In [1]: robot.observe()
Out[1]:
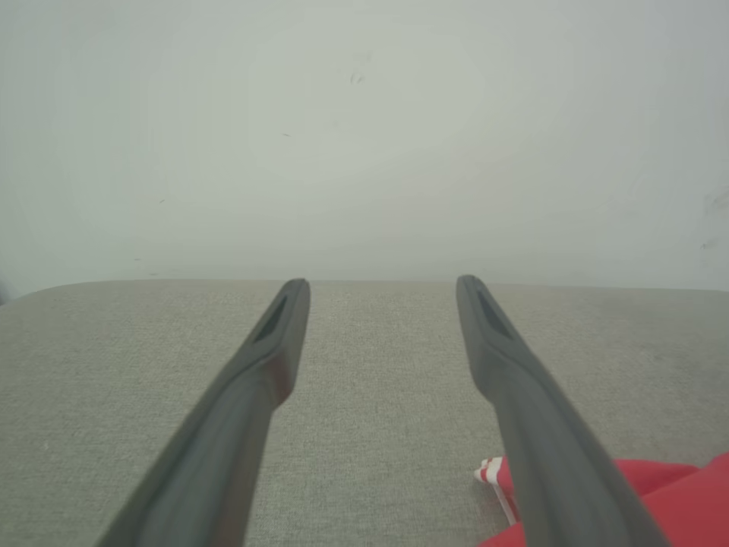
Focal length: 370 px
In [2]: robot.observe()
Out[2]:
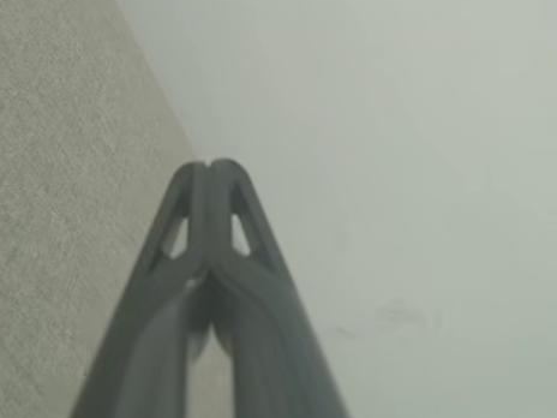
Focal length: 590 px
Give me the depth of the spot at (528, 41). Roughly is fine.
25 in

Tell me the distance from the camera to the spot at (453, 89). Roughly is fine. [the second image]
26 in

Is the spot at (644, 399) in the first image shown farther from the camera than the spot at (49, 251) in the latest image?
yep

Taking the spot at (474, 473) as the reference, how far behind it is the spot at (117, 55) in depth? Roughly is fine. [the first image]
12 in

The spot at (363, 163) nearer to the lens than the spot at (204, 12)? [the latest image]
nope

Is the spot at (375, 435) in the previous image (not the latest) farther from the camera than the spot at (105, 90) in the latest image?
nope

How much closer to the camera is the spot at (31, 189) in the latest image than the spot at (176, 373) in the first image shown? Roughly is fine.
3 in

